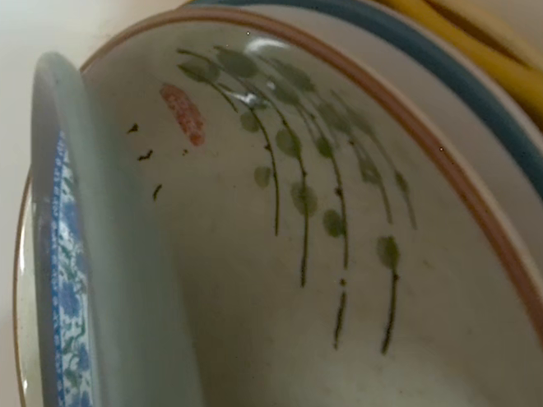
So how far is pixel <2, 153> from pixel <321, 195> in cm? Just the number.
Answer: 13.8
How far apart are pixel <35, 373> and pixel <361, 219> in real space, point to point in cm? Just the number.
Answer: 14.5
Which one is closer to the lens, pixel <2, 153> or pixel <321, 195>, in this image?
Answer: pixel <321, 195>
Is pixel <361, 219> less than 20 centimetres out from the lens?
Answer: Yes
the depth at pixel <35, 373> in cm? Just the number.
Answer: 19.3
